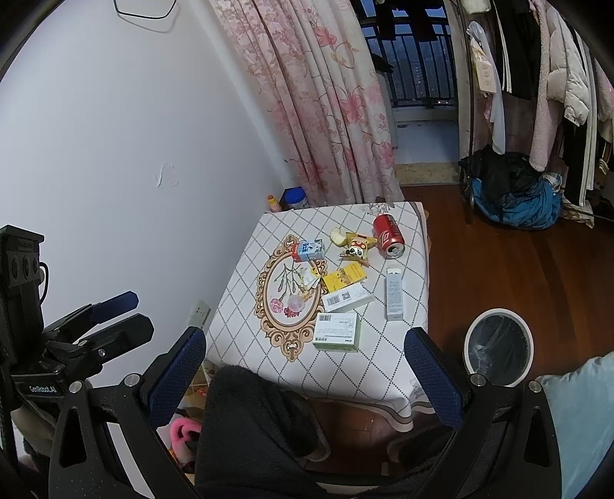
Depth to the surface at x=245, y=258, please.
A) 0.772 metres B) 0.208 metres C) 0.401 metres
A
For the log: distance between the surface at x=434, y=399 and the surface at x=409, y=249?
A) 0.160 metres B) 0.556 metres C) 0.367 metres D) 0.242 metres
B
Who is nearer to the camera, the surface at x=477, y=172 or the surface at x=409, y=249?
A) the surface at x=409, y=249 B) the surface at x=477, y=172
A
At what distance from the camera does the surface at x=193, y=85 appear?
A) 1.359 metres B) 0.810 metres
B
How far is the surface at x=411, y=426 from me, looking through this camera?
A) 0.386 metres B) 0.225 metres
A
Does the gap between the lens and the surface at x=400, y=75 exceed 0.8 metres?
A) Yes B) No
A
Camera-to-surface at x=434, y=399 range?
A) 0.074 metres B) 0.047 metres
A
